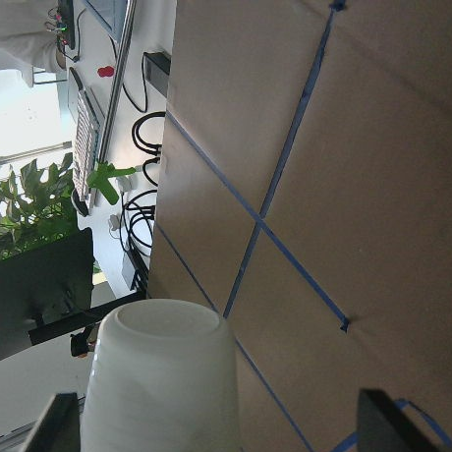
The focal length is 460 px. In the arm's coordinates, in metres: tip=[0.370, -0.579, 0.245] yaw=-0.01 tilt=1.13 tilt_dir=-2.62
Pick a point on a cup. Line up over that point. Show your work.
Cup: pixel (160, 384)
Where the gripper would land: right of the picture
Gap right in the picture ≈ -0.016 m
Gap up in the picture ≈ 0.000 m
Picture right, in the arm's axes = (cos(yaw), sin(yaw)) = (cos(-0.01), sin(-0.01)) = (1.000, -0.010)
Picture up, in the arm's axes = (-sin(yaw), cos(yaw)) = (0.010, 1.000)
Move = gap right × picture right + gap up × picture up = -0.016 × (1.000, -0.010) + 0.000 × (0.010, 1.000) = (-0.016, 0.000) m
New position = tip + move = (0.370, -0.579) + (-0.016, 0.000) = (0.354, -0.579) m
Distance to move = √((-0.016)² + 0.000²) = 0.016 m
Lined up to begin with (within 0.02 m)? 0.016 < 0.02, so yes
